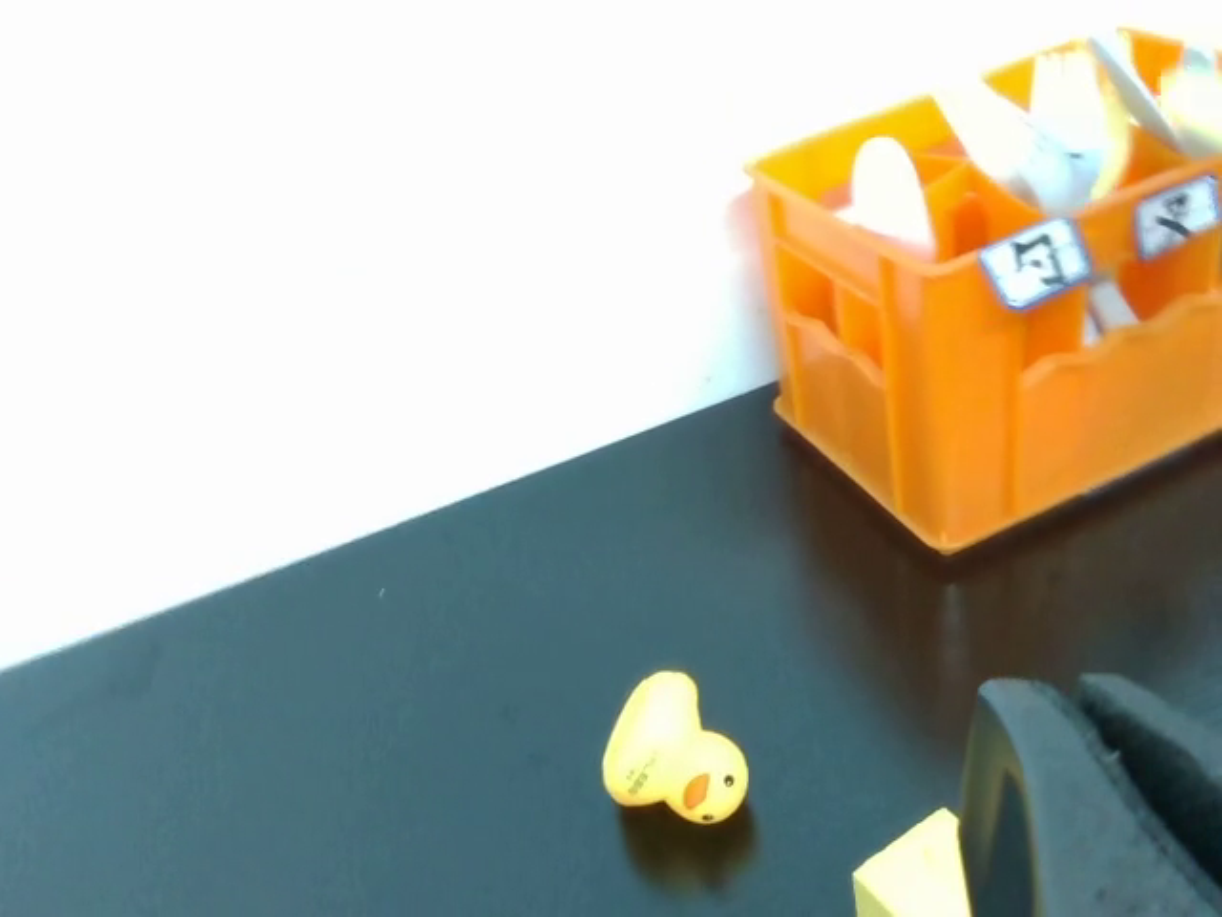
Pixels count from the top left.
Q: To push the yellow duck located at column 673, row 751 toward the yellow cube located at column 927, row 881, should I put my hand on the left or right side of the yellow duck located at column 673, row 751, as seen from the camera?
A: Left.
Q: To move the view from the yellow duck located at column 673, row 751 over to the yellow cube located at column 927, row 881, should the camera pan left or right?
A: Right.
